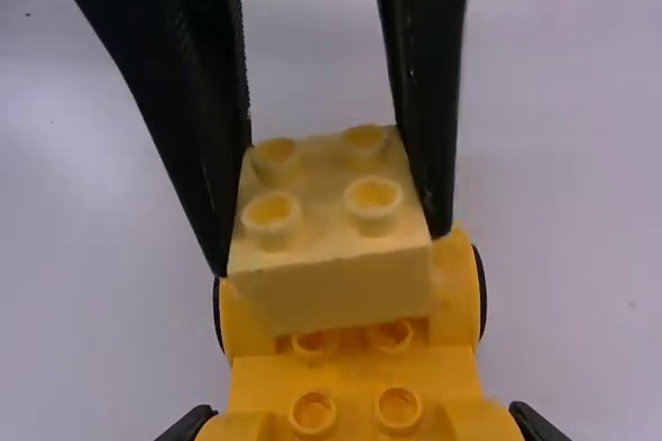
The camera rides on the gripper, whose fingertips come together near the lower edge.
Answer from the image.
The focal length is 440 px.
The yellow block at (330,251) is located 4 centimetres from the end effector's fingertips.
